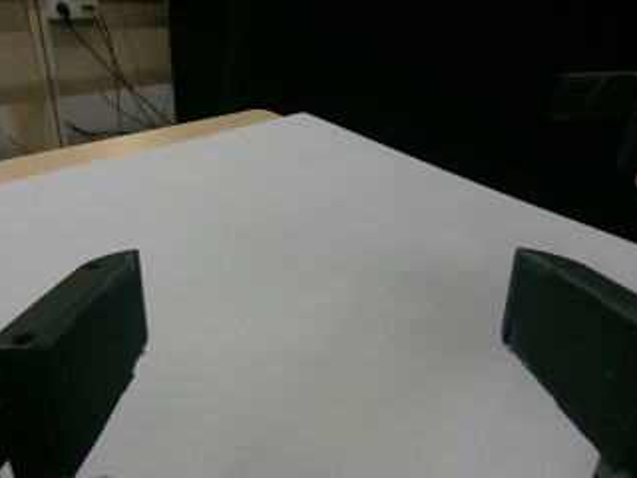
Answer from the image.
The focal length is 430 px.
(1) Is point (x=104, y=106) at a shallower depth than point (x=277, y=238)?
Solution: no
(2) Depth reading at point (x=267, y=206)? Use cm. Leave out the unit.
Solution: 43.9
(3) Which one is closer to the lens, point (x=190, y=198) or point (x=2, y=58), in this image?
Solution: point (x=190, y=198)
